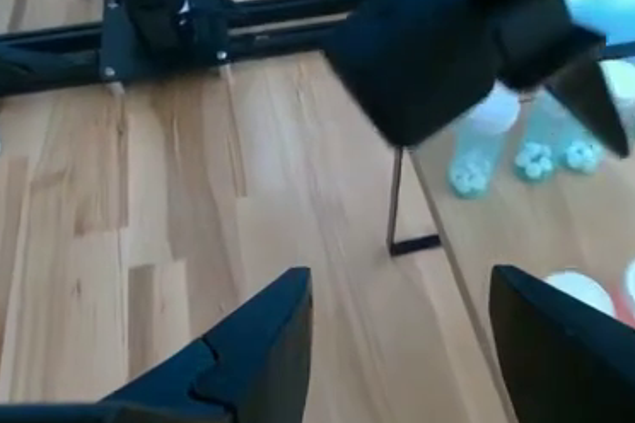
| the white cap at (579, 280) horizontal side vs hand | right |
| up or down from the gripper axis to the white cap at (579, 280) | down |
